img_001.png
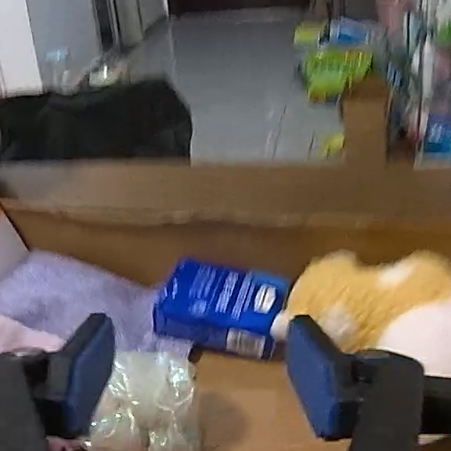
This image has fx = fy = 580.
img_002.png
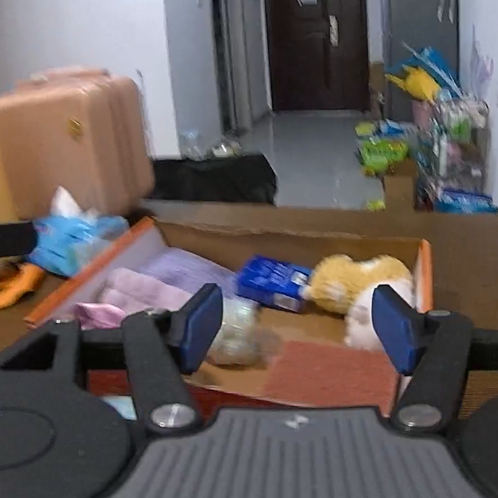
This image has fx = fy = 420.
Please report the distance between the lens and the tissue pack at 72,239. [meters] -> ~0.488m
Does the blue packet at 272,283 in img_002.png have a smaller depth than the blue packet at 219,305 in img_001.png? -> no
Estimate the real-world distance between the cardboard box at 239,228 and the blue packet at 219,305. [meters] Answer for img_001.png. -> ~0.050m
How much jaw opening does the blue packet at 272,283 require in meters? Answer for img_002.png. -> ~0.073m
